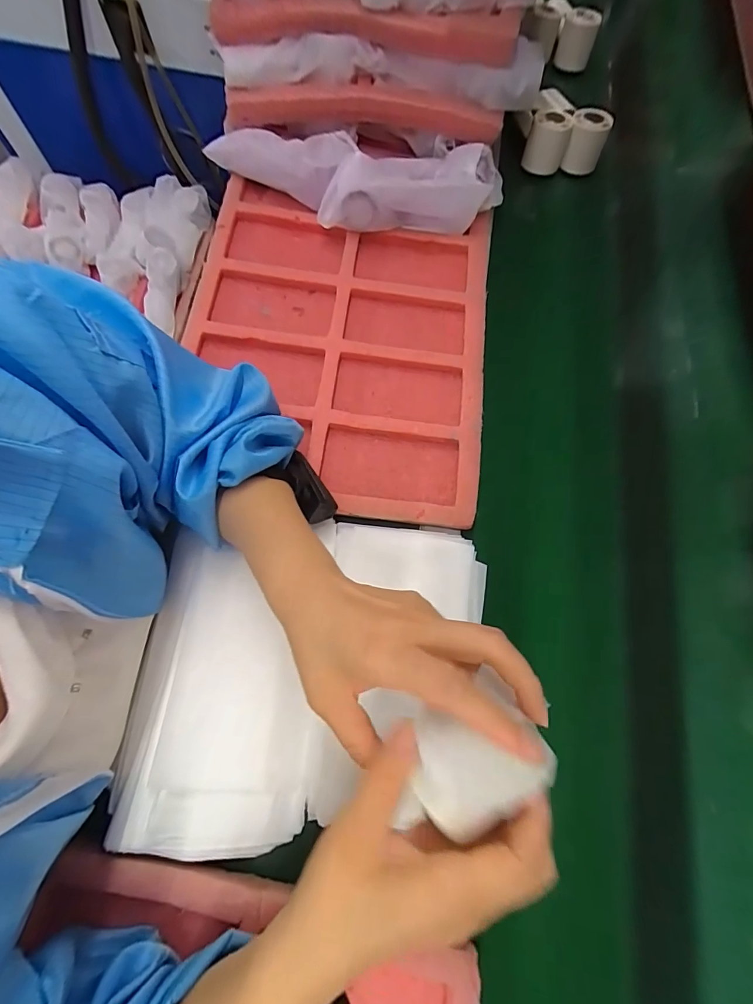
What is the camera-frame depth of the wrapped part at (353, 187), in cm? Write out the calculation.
Edges: (206, 154), (502, 181)
Actual size parallel to the image plane ~ 36.4 cm
Apparent size = sqrt((502 - 206)**2 + (181 - 154)**2) = 297 px
Focal length ~ 430 px
Distance from the camera = focal length * actual size / apparent size = 430 * 36.4 / 297 = 52.7 cm
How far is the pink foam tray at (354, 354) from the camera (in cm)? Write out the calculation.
Edges: (232, 179), (470, 527)
Actual size parallel to the image plane ~ 47.6 cm
Apparent size = sqrt((470 - 232)**2 + (527 - 179)**2) = 422 px
Distance from the camera = focal length * actual size / apparent size = 430 * 47.6 / 422 = 48.5 cm
